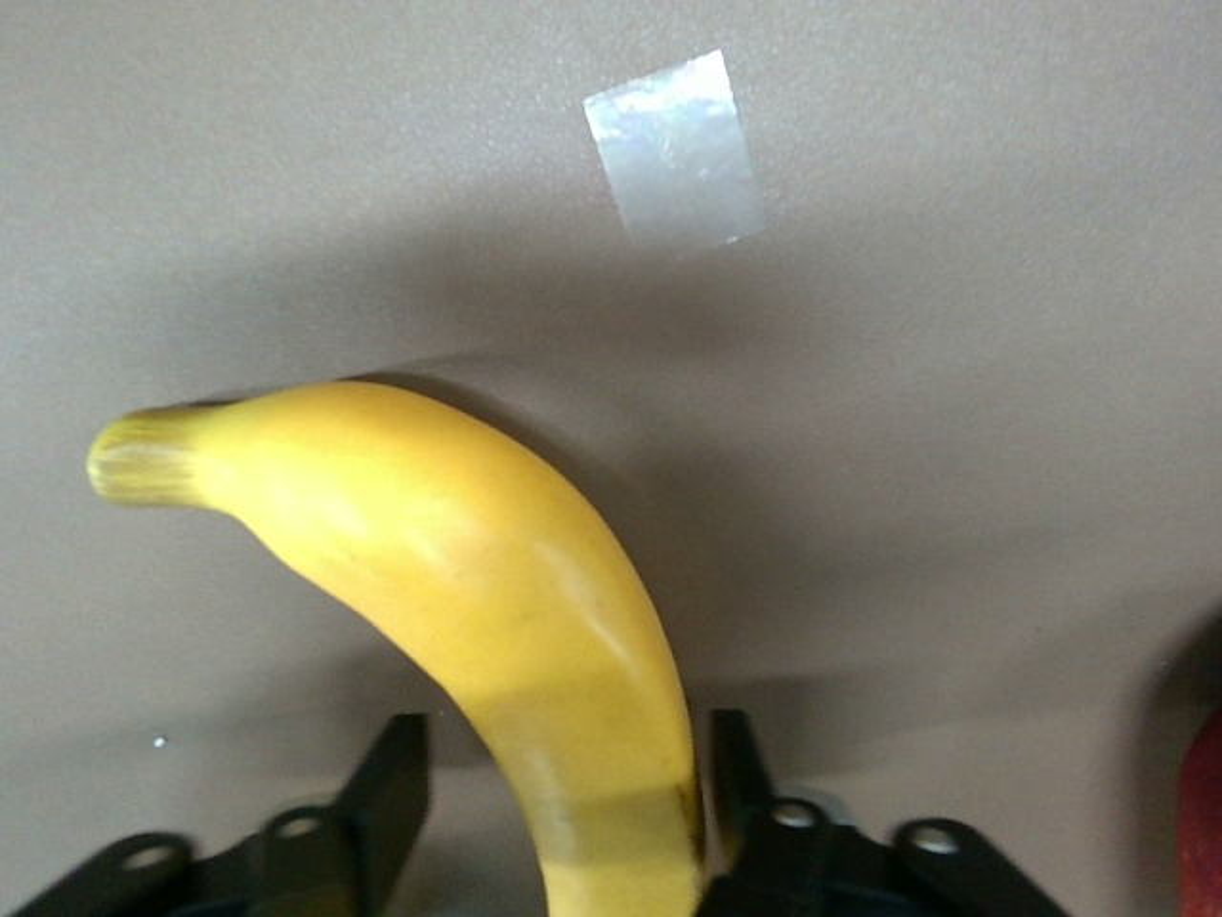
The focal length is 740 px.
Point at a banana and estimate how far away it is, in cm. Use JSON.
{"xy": [392, 497], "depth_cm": 11.5}
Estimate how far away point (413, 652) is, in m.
0.121
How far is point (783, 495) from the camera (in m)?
0.145
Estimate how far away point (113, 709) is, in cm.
16.2
